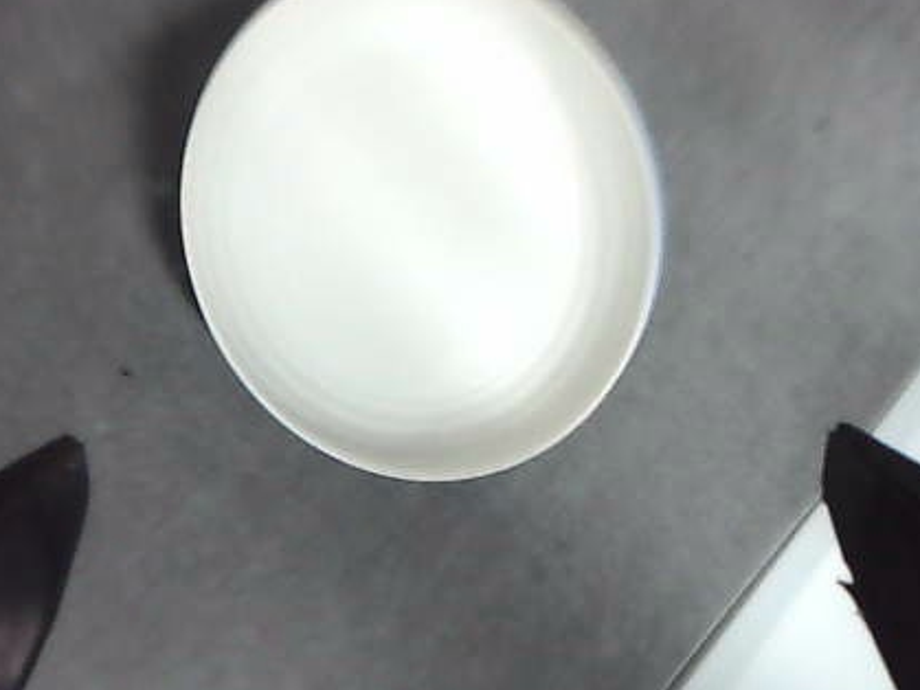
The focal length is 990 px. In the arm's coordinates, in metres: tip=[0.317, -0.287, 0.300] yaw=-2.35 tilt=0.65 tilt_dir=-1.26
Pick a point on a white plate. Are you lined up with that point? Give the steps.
White plate: at (424, 212)
Going straight down, the gripper lands at: (226, 443)
Error right in the picture ~ 0.075 m
Error up in the picture ~ 0.092 m
Picture right, in the arm's axes = (cos(yaw), sin(yaw)) = (cos(-2.35), sin(-2.35)) = (-0.703, -0.711)
Picture up, in the arm's axes = (-sin(yaw), cos(yaw)) = (0.711, -0.703)
Move = error right * picture right + error up * picture up = 0.075 * (-0.703, -0.711) + 0.092 * (0.711, -0.703) = (0.013, -0.118) m
Goal = tip + move = (0.317, -0.287) + (0.013, -0.118) = (0.330, -0.405) m
Length of the move = sqrt(0.013**2 + (-0.118)**2) = 0.119 m
Lined up (within 0.02 m)? 0.119 >= 0.02, so no
